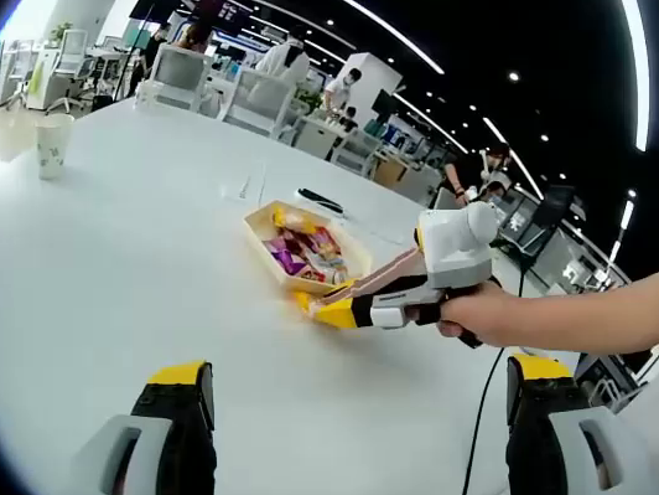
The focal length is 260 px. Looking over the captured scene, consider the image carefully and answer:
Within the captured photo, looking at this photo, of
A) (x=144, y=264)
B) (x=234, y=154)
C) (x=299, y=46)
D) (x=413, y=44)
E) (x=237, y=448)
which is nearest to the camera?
(x=237, y=448)

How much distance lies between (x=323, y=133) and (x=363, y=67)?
122.61 inches

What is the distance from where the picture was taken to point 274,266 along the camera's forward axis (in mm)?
319

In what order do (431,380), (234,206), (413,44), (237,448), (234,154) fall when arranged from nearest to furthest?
(237,448), (431,380), (234,206), (234,154), (413,44)

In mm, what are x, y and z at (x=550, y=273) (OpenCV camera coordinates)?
(4862, 630, 4260)

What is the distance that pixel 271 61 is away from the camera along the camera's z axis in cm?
178.1

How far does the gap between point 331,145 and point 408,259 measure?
111.74 inches

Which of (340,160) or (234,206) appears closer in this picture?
(234,206)

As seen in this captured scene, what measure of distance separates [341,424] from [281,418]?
5.7 centimetres

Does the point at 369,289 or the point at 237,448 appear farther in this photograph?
the point at 369,289

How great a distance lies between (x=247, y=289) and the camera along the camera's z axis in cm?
29.4

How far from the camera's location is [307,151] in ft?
9.278

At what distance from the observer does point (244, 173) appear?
56.7 centimetres

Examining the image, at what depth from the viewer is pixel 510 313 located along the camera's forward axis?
7.99 inches

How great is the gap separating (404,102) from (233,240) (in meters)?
5.733

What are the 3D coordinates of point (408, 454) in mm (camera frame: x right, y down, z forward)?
(71, 207, 191)

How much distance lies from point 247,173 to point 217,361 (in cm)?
46.9

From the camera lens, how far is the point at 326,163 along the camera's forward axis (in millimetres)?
1073

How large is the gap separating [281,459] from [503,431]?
1.055ft

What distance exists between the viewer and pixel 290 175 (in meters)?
0.705

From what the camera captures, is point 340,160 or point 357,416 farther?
point 340,160

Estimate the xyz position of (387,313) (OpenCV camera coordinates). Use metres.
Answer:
(0.053, 0.061, 0.235)

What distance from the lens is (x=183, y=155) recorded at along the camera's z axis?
1.588 feet
